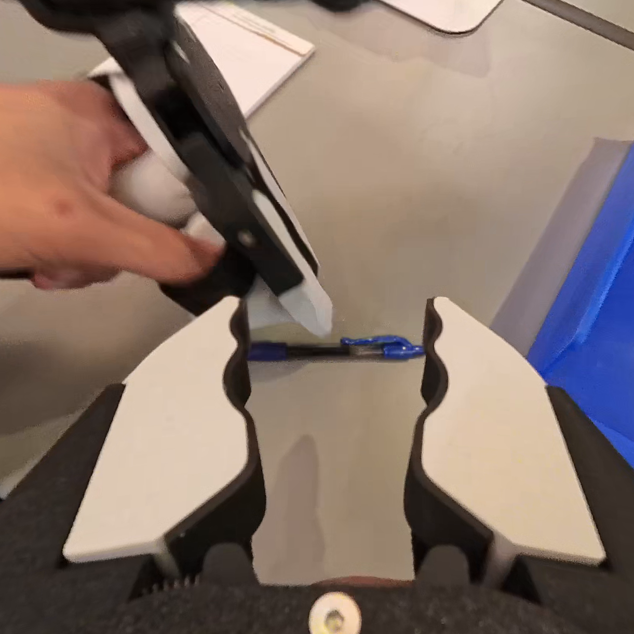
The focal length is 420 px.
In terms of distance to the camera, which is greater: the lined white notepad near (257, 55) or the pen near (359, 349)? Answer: the lined white notepad
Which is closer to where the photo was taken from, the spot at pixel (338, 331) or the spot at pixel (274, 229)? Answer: the spot at pixel (274, 229)
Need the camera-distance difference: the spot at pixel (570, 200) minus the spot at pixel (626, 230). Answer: approximately 13.4 cm
